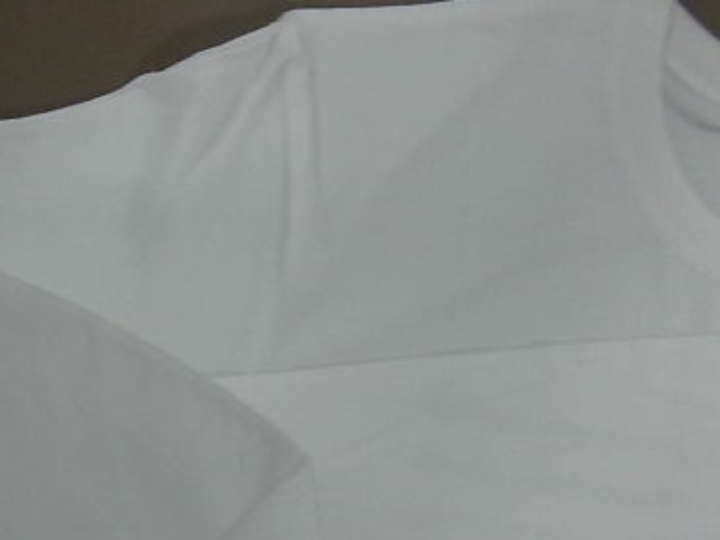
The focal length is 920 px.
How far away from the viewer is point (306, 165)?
0.372 meters

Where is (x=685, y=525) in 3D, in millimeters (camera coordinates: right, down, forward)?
(142, 112, 423)

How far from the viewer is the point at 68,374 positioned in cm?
29.8

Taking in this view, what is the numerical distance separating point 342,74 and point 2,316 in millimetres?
166

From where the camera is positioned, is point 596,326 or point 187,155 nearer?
point 187,155

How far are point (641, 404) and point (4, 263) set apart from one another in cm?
27.6

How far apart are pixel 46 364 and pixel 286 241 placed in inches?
4.32

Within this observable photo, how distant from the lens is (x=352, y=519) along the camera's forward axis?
37.1cm

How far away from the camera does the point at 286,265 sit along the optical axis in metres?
0.367

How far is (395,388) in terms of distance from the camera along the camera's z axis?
0.381m

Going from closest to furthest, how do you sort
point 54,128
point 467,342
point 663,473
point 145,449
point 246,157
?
point 145,449
point 54,128
point 246,157
point 467,342
point 663,473

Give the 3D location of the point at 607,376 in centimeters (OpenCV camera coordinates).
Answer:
(10.7, 4.6, 41.5)

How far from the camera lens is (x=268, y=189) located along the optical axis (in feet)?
1.201

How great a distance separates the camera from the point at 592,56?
41.9 cm

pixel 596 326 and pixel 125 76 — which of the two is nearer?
pixel 125 76

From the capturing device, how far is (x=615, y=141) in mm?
422

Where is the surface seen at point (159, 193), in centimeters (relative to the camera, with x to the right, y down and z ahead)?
(-7.7, -3.0, 35.2)

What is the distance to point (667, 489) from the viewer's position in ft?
1.381

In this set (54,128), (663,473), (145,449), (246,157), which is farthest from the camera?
(663,473)

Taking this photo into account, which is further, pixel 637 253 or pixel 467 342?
pixel 637 253

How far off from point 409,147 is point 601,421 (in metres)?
0.145

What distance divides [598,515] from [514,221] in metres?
0.131

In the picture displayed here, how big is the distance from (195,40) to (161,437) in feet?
0.541
